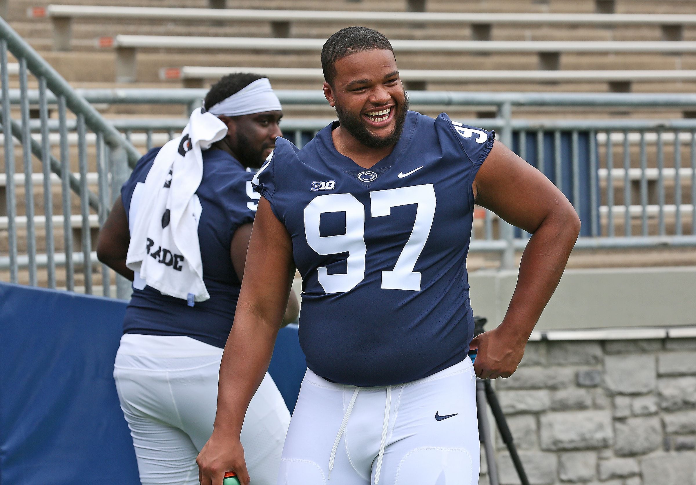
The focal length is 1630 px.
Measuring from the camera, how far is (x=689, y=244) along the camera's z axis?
10.5 metres

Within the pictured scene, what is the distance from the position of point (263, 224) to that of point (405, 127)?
46 centimetres

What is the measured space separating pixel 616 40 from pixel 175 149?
52.6 feet

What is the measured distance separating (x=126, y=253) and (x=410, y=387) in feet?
7.87

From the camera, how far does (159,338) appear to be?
5.48m

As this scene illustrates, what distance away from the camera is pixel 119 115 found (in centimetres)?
1586

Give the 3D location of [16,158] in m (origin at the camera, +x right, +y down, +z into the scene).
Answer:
(-2.45, -0.62, 12.05)

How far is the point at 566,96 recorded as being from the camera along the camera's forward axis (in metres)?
10.2

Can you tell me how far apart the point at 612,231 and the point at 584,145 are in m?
0.58

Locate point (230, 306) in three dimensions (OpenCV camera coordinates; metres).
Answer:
(-0.40, 0.22, 5.55)

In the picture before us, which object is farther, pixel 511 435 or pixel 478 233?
pixel 478 233

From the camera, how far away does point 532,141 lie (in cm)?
1036

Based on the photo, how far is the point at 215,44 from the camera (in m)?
17.2

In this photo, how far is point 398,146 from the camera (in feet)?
14.0

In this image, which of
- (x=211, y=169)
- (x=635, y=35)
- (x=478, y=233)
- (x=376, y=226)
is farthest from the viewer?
(x=635, y=35)

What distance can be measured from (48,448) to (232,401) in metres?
2.27

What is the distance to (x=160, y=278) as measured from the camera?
546 cm

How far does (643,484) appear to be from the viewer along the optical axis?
10.4 metres

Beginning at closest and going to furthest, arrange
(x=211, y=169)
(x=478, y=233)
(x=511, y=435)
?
1. (x=211, y=169)
2. (x=511, y=435)
3. (x=478, y=233)

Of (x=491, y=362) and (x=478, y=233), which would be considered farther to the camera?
(x=478, y=233)

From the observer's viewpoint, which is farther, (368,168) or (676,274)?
(676,274)

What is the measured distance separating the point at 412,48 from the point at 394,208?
14562mm

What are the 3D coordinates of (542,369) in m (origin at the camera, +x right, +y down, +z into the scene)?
(1.22, 0.80, 10.20)
